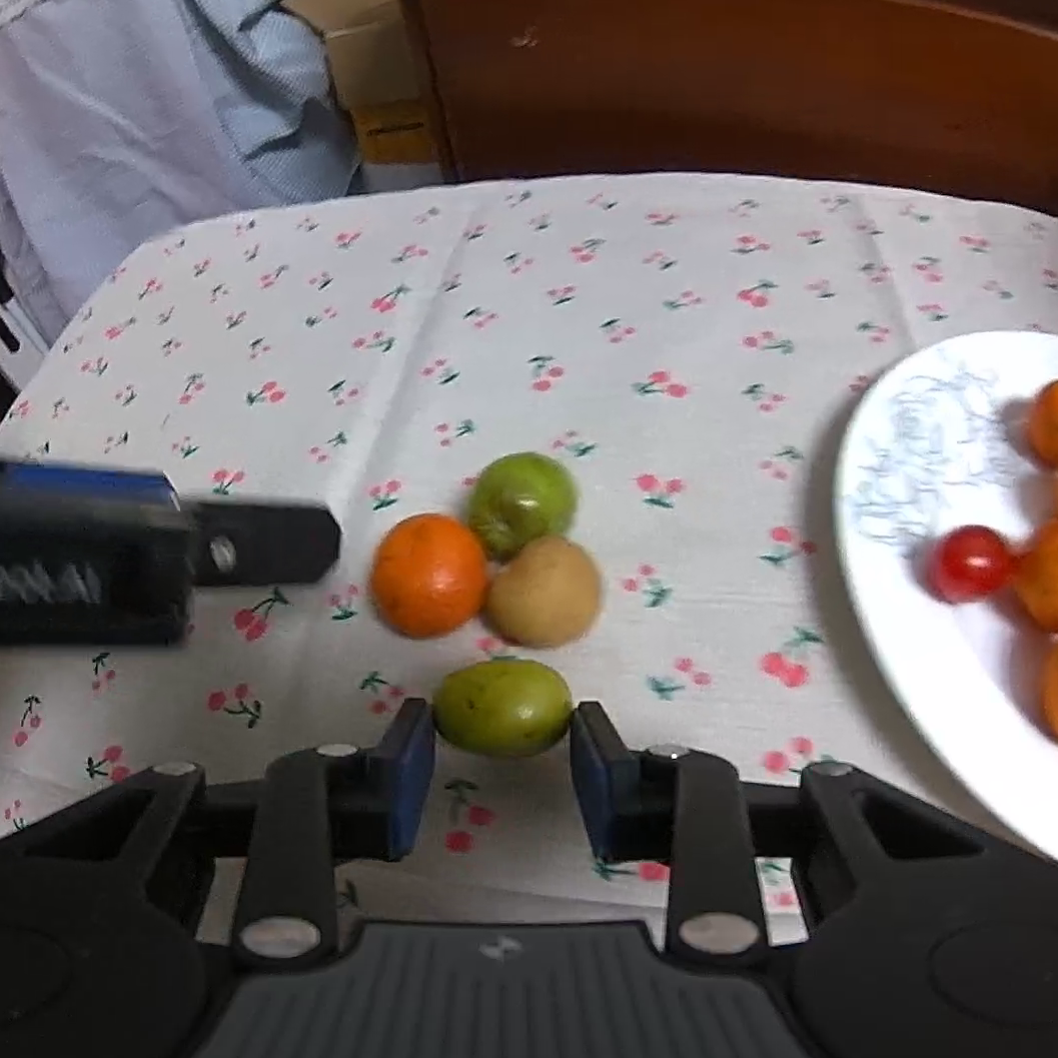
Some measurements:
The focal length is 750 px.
### Check whether the brown fruit near [545, 592] measures more than 0.07 m from side to side. Yes or no?
No

### Depth to the dark wooden headboard near [810, 41], please. [m]
Around 0.283 m

### Tell me which of the white plate near [940, 431] and the green fruit near [504, 707] sits nearer to the lens.
The green fruit

### Could you estimate how far the green apple near [521, 503] is from the camera, in m?
Around 0.200 m

### Of the table near [610, 291] and the brown fruit near [545, 592], which one is farther from the camera?
The table

### Between the table near [610, 291] and the green apple near [521, 503], what's the distance, in m?
Around 0.131 m

